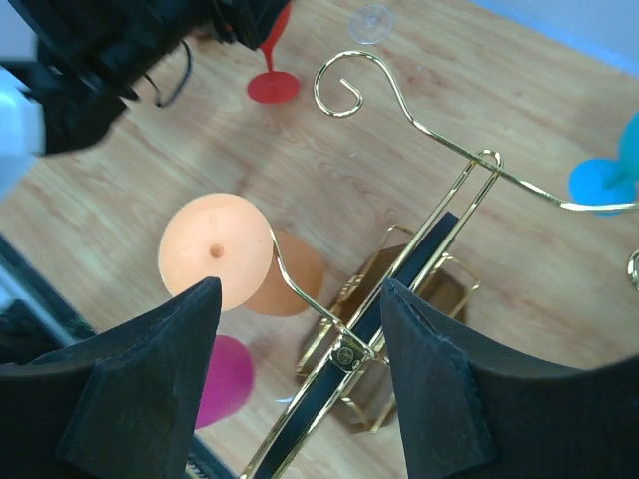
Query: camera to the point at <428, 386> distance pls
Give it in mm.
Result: 88 mm
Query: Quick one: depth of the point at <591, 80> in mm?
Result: 508 mm
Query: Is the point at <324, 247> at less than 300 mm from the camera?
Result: no
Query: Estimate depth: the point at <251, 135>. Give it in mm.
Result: 571 mm
